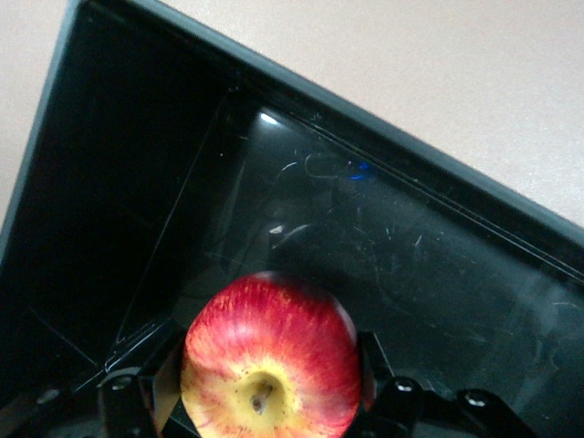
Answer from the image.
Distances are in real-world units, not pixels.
The direct distance between point 137,109 and point 115,170 works out to 3 centimeters.
The direct distance between point 85,333 and point 429,368 works out to 20 centimeters.
The direct distance between point 222,355 and point 329,82 works out to 14 centimeters.
Point 222,355 lies at roughly 13 centimeters from the camera.
The depth at point 464,305 is 19 centimeters.
The camera is separated from point 115,170 by 15 centimeters.
In the comparison between point 137,109 and point 329,82, the closer to the camera is point 137,109.
